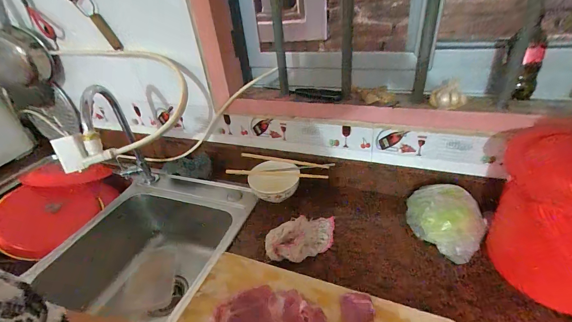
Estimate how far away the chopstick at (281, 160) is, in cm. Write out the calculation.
Endpoints: (240, 154), (331, 166)
Actual size ≈ 21.9 cm
Size in pixels = √((331 − 240)² + (166 − 154)²) = 92 px
Focal length ≈ 290 px
Depth = focal length × actual size ÷ size in pixels = 290 × 21.9 ÷ 92 = 69.0 cm
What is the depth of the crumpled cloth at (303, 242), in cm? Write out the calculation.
Endpoints: (264, 238), (333, 239)
Actual size ≈ 13.3 cm
Size in pixels = √((333 − 264)² + (239 − 238)²) = 69 px
Depth = focal length × actual size ÷ size in pixels = 290 × 13.3 ÷ 69 = 55.9 cm
